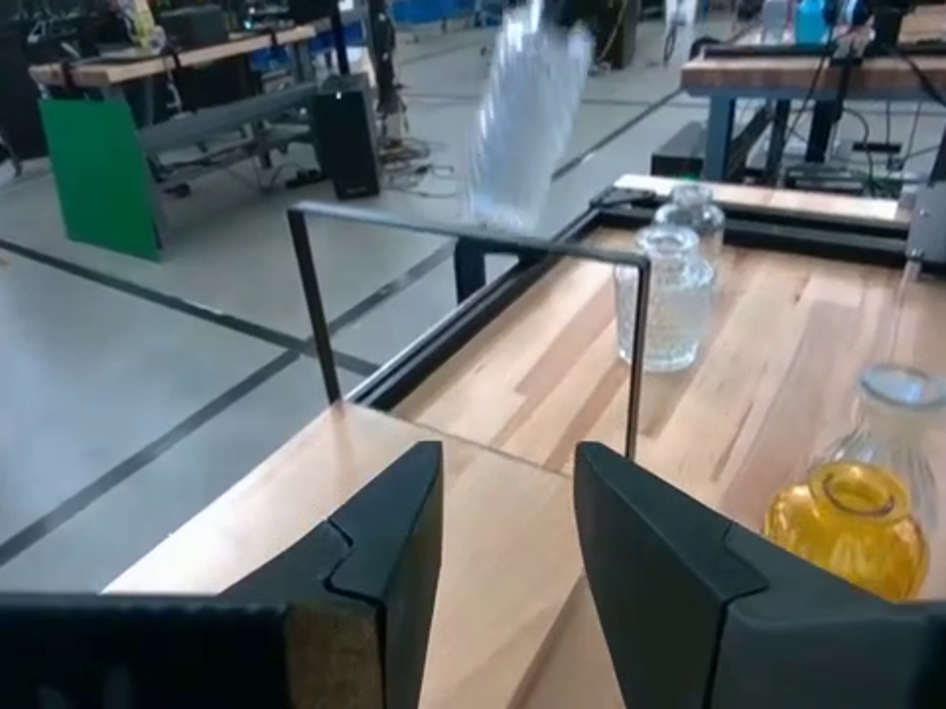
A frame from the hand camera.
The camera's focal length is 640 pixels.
> How much reach is still needed along the approach axis to get level with the amber vase at pixel (842, 522)?
Around 4.5 inches.
> how far left-right is the amber vase at pixel (842, 522) relative to the hand
Right by 5.5 inches.
